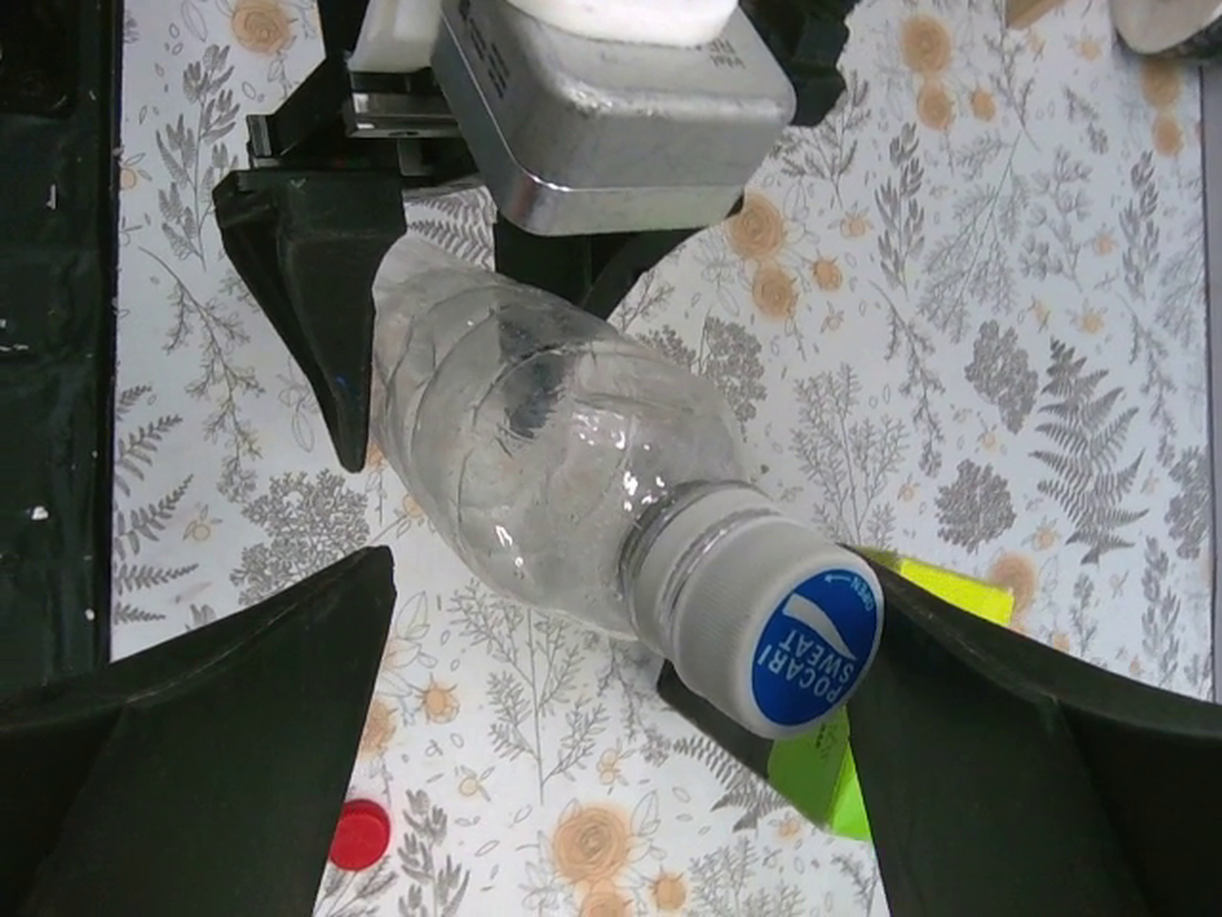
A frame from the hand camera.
### Is the labelled bottle too wide for the robot's fingers, which open to 10 cm?
nope

### Pretend the robot grabs the labelled bottle and brings it to the red cap at pixel 363,831. Does the gripper carry it left or right in the frame?
left

### Quick one: in the image, is the floral cloth at pixel 944,316 right of the red cap at pixel 363,831 or left of it?
right

### camera-relative depth of the red cap at pixel 363,831 versus the labelled bottle: closer or farther?
farther

### Is the labelled bottle at a smaller or larger distance from the camera than the floral cloth at pixel 944,316? Say closer or farther.
closer

### With respect to the picture, does the labelled bottle head down or up to reach the red cap at pixel 363,831?
down

